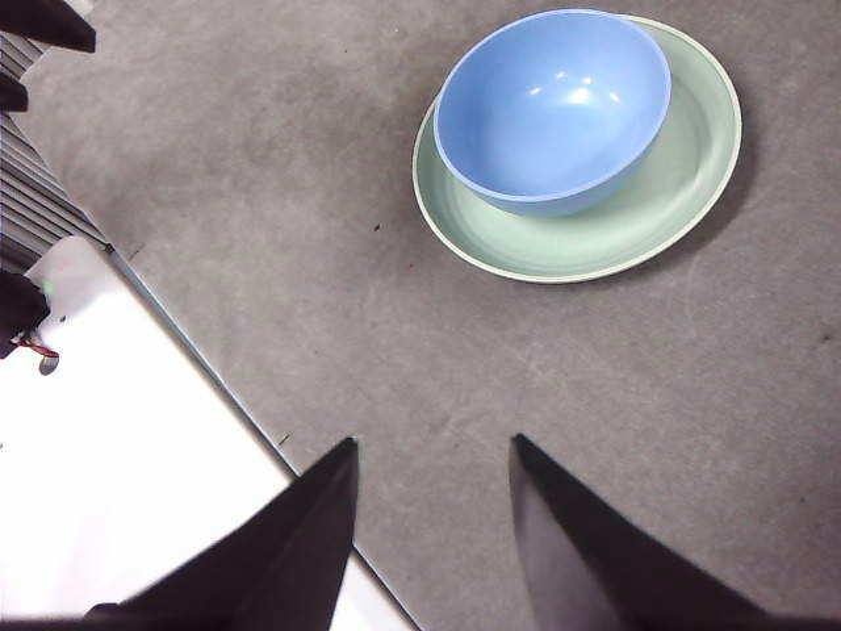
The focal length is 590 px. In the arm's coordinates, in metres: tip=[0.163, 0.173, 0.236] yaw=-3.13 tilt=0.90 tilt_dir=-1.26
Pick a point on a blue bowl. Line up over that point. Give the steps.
Blue bowl: at (549, 112)
Where the gripper would land: (573, 553)
Error right in the image ≈ 0.016 m, after correcting for the viewing angle (in raw pixels, the point is left of the landing spot)
Error up in the image ≈ 0.272 m
Image right, in the arm's axes = (cos(yaw), sin(yaw)) = (cos(-3.13), sin(-3.13)) = (-1.000, -0.012)
Image up, in the arm's axes = (-sin(yaw), cos(yaw)) = (0.012, -1.000)
Move = error right × image right + error up × image up = 0.016 × (-1.000, -0.012) + 0.272 × (0.012, -1.000) = (-0.013, -0.272) m
Goal = tip + move = (0.163, 0.173) + (-0.013, -0.272) = (0.150, -0.099) m
Length of the move = √((-0.013)² + (-0.272)²) = 0.272 m
Lined up to begin with (within 0.02 m)? 0.272 ≥ 0.02, so no
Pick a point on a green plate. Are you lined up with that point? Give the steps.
Green plate: at (606, 239)
Where the gripper would land: (573, 553)
Error right in the image ≈ 0.040 m
Error up in the image ≈ 0.174 m
Image right, in the arm's axes = (cos(yaw), sin(yaw)) = (cos(-3.13), sin(-3.13)) = (-1.000, -0.012)
Image up, in the arm's axes = (-sin(yaw), cos(yaw)) = (0.012, -1.000)
Move = error right × image right + error up × image up = 0.040 × (-1.000, -0.012) + 0.174 × (0.012, -1.000) = (-0.038, -0.174) m
Goal = tip + move = (0.163, 0.173) + (-0.038, -0.174) = (0.125, -0.001) m
Length of the move = √((-0.038)² + (-0.174)²) = 0.178 m
Lined up (within 0.02 m)? 0.178 ≥ 0.02, so no
